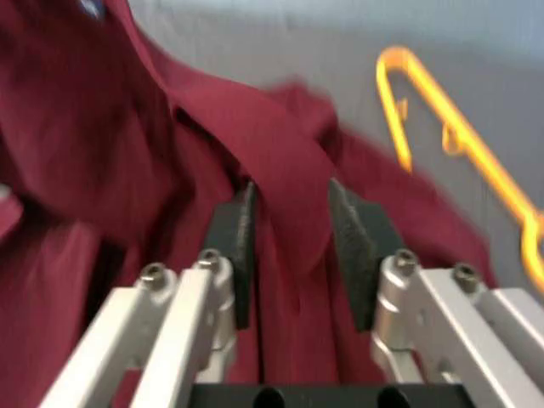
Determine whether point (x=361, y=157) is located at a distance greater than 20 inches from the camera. no
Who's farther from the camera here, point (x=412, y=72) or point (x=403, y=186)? point (x=412, y=72)
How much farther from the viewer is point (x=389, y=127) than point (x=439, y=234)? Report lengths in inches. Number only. 2.8
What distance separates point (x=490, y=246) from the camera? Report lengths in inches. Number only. 9.9
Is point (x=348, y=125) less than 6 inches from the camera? no
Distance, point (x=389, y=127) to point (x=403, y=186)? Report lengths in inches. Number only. 2.6
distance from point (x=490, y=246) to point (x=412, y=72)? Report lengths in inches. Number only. 6.4
